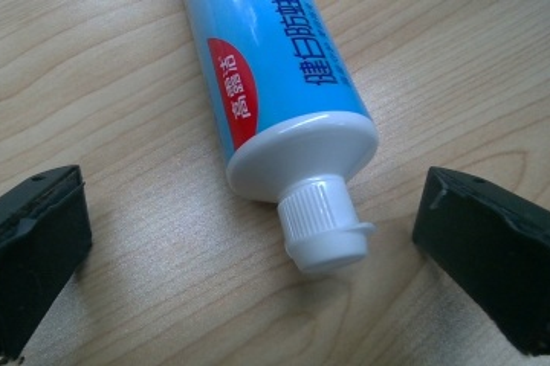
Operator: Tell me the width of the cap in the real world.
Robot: 1.5 cm
